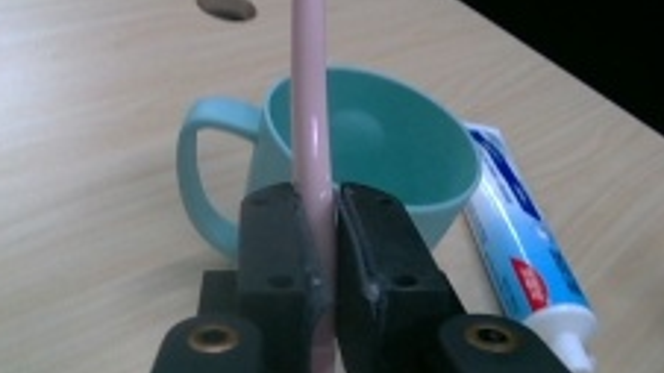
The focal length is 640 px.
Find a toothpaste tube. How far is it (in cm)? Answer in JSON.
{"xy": [542, 298], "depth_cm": 30.2}
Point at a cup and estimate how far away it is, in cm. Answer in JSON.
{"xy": [401, 142], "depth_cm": 28.6}
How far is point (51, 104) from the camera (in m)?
0.368
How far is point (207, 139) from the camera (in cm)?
37.9
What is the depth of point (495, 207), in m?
0.355
